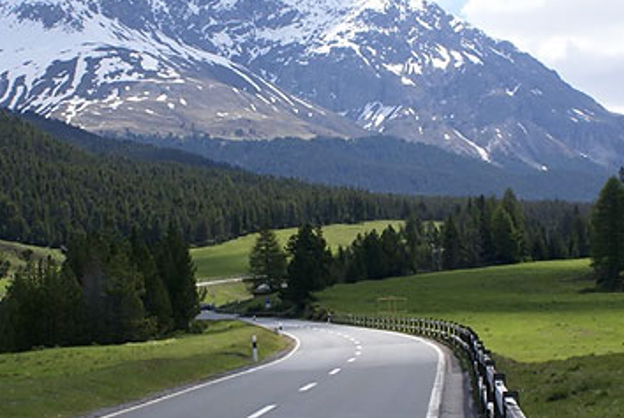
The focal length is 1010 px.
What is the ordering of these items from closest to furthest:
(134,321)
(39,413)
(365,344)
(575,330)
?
(39,413), (365,344), (575,330), (134,321)

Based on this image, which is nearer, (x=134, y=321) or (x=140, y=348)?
(x=140, y=348)

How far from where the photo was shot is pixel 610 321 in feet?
234

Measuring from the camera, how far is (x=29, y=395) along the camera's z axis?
23.1 metres

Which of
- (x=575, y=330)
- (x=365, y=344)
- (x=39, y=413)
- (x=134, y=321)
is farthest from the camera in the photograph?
(x=134, y=321)

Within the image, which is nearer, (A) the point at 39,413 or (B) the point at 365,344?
(A) the point at 39,413

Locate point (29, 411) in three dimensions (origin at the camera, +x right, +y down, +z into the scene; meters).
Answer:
(-6.07, 4.35, 21.16)

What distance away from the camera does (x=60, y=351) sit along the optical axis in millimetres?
59261

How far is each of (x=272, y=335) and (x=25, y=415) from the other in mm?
43803

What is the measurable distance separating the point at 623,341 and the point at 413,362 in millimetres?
18037

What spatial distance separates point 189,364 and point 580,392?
17.3 m

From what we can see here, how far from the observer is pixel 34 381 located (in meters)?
26.6

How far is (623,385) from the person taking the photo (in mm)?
22912

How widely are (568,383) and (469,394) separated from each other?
259 centimetres

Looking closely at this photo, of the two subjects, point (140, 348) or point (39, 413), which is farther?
point (140, 348)

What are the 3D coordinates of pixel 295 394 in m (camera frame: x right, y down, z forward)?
(-0.44, 4.79, 25.94)

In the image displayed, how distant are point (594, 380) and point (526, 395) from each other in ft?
7.95

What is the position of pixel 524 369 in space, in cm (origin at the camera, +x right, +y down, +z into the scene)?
(667, 509, 3223)

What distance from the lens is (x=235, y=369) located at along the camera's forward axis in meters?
38.4

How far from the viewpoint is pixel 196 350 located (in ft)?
169

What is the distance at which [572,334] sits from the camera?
61241 mm

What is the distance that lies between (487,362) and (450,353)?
2615 cm

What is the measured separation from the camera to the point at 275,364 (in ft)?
133
